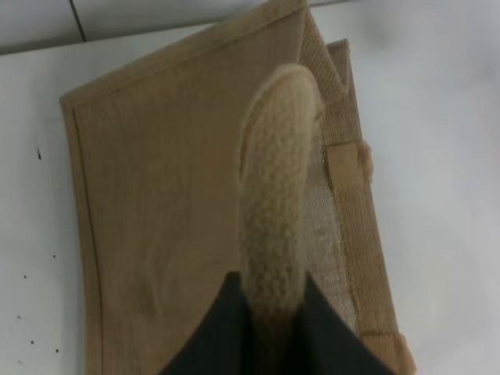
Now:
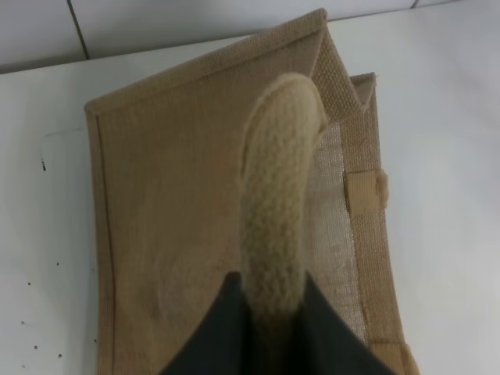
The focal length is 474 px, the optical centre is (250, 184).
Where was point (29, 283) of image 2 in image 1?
[25, 277]
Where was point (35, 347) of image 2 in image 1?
[31, 342]
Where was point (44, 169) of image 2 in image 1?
[40, 159]
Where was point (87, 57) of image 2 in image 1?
[84, 38]
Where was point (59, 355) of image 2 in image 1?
[56, 351]
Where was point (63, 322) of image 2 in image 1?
[60, 316]
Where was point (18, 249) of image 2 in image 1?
[13, 241]
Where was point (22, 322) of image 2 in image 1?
[18, 316]
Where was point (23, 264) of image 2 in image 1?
[19, 257]
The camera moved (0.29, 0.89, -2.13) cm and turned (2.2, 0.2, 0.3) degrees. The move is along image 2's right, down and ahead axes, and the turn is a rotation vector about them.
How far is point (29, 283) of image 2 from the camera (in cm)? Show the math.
In image 1: (25, 277)
Lens distortion: small
With the camera's turn undone = (25, 277) rotated by (-2.2, -0.2, -0.3) degrees = (22, 297)
Disparity in y = 297 - 283 = 14 px
Pixels from centre = 297 - 184 = 113 px
Depth = (focal length * move down - pixels from centre * move ahead) / disparity = (474 * 0.89 - 113 * (-2.13)) / 14 = (421.86 - (-240.69)) / 14 = 662.55 / 14 = 47.3 cm
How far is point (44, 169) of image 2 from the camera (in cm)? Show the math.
In image 1: (40, 159)
Lens distortion: small
With the camera's turn undone = (40, 159) rotated by (-2.2, -0.2, -0.3) degrees = (38, 178)
Disparity in y = 178 - 169 = 9 px, too small to triangulate
Estimated depth ~ 49.7 cm
